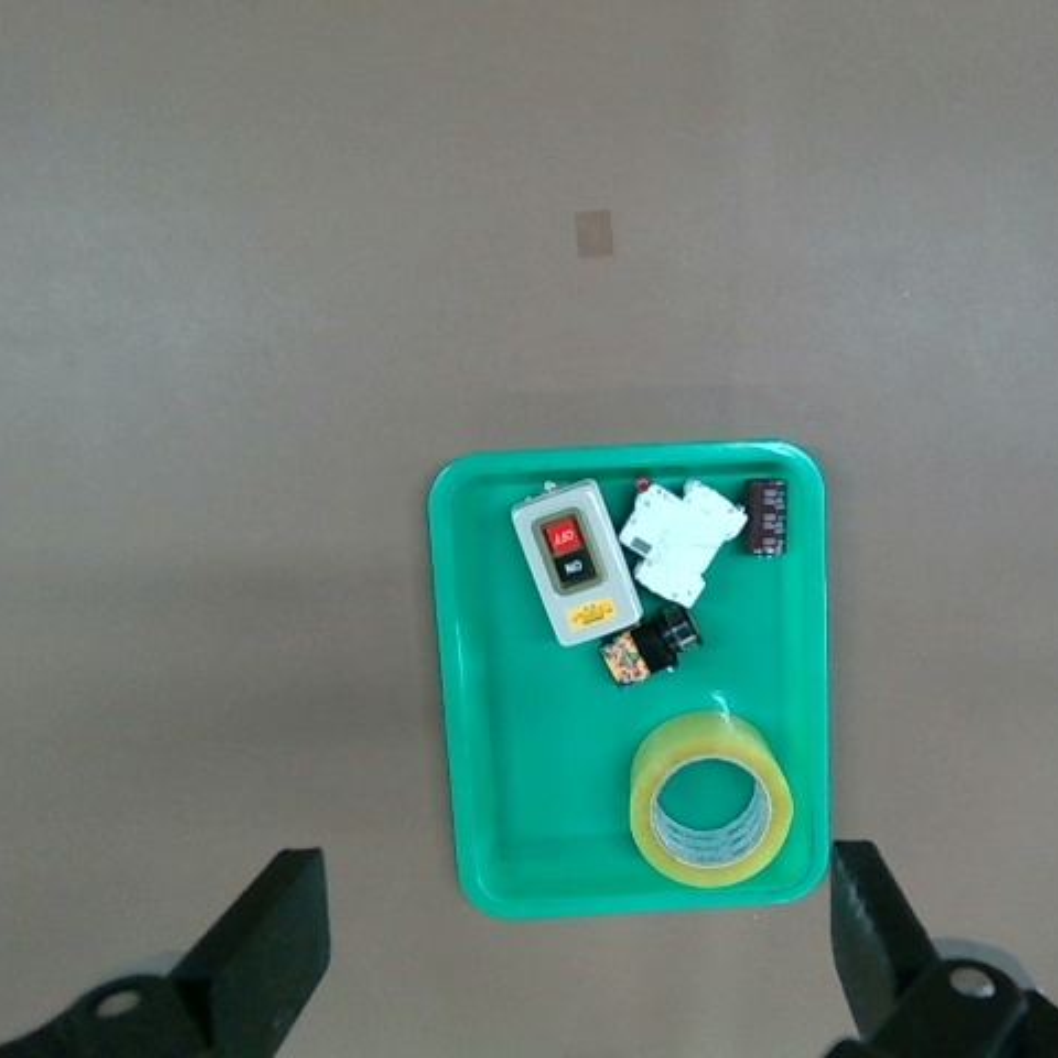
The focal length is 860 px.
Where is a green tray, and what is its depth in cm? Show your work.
Pixel: (545, 732)
Edges: (624, 445), (647, 910)
Size in the image = √((647 - 624)² + (910 - 445)²) = 466 px
True size ≈ 33.2 cm
Depth = focal length · true size / size in the image = 860 · 33.2 / 466 = 61.3 cm
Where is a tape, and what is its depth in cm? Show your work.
Pixel: (715, 858)
Edges: (711, 713), (711, 887)
Size in the image = 887 - 713 = 174 px
True size ≈ 11.9 cm
Depth = focal length · true size / size in the image = 860 · 11.9 / 174 = 58.8 cm
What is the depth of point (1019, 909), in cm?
65.2
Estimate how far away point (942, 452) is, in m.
0.598
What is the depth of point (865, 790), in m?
0.634
